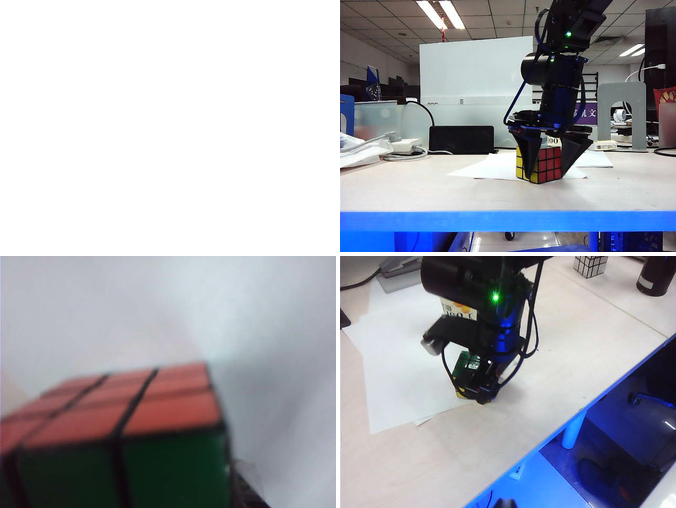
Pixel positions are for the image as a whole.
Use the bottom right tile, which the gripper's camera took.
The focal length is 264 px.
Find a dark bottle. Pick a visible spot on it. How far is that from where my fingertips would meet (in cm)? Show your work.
Where the fingertips would meet: at (505, 503), depth ≈ 9.5 cm
Dark bottle: at (658, 275), depth ≈ 60.1 cm
Ahead = object depth - fingertip depth = 60.1 - 9.5 = 50.6 cm
Right of the fingertips ≈ 29.5 cm
Down from the fingertips ≈ -31.1 cm
Straight-line distance = √(ahead² + right² + down²) = √(50.6² + 29.5² + (-31.1)²) = 66.3 cm
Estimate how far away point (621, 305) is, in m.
0.617
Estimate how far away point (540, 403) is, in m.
0.453
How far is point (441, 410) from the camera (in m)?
0.437
